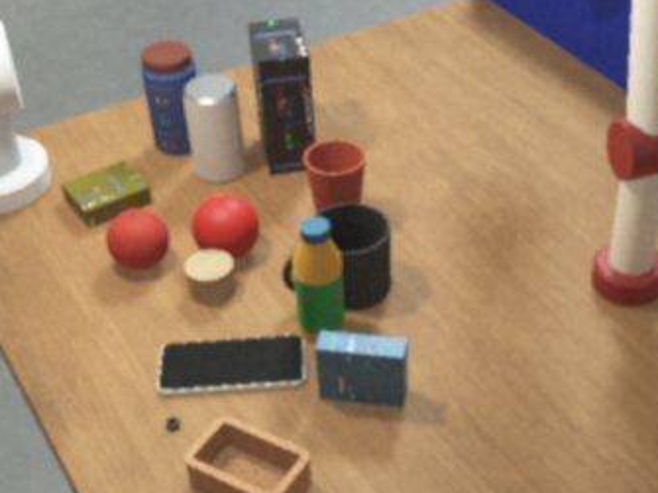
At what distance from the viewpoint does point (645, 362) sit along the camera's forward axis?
45.49 inches

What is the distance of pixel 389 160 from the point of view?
1468 mm

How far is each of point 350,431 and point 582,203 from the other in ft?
1.521

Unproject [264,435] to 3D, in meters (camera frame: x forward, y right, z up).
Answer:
(1.056, -0.061, -0.177)

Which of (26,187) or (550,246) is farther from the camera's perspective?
(26,187)

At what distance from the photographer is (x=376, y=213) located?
4.100 feet

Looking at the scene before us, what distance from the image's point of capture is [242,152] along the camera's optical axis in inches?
56.64

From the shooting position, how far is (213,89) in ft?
4.551

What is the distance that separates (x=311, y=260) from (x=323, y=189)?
0.614 feet

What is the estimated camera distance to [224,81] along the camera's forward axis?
4.595ft

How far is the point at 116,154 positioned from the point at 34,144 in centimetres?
10.4

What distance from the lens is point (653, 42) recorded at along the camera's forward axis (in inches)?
41.83

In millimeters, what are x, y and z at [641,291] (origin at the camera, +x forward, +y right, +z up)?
(1205, 340, -49)

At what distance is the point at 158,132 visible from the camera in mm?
1480

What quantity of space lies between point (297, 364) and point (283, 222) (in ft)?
0.836
